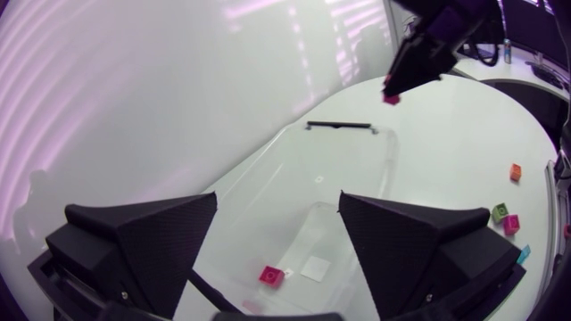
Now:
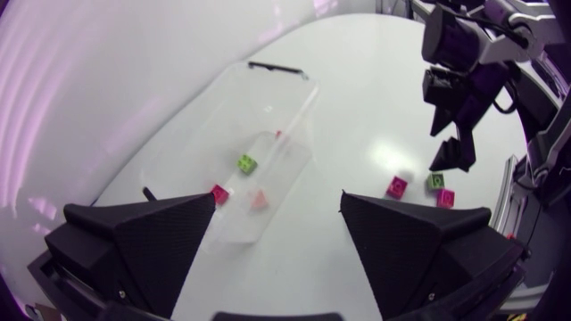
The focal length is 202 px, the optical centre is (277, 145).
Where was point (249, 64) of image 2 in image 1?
[308, 124]
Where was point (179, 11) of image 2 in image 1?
[215, 72]
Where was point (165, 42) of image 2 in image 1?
[199, 104]
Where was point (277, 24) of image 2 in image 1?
[309, 93]
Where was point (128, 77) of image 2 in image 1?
[156, 136]
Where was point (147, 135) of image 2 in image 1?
hidden
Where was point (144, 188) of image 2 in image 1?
hidden
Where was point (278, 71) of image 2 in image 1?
[345, 129]
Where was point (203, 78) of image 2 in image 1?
[238, 148]
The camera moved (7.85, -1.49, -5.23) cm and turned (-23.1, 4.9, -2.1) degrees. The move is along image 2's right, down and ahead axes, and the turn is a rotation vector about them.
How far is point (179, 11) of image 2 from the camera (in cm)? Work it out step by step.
Same point in image 1: (215, 72)
Lens distortion: too large to triangulate
Estimated depth ≈ 44.1 cm
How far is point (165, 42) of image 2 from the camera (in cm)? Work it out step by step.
Same point in image 1: (199, 104)
Lens distortion: too large to triangulate
Estimated depth ≈ 47.2 cm
